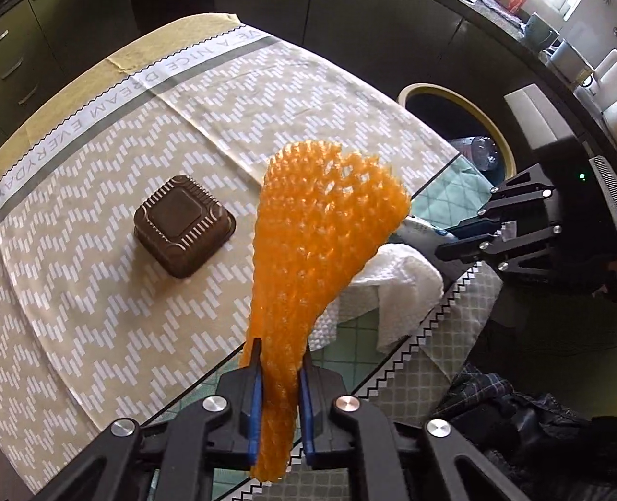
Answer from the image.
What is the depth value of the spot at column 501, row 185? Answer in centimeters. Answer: 23.0
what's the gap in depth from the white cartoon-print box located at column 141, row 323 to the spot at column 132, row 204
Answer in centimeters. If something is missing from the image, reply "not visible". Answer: not visible
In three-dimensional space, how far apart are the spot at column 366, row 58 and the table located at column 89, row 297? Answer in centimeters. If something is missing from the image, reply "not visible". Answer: 89.8
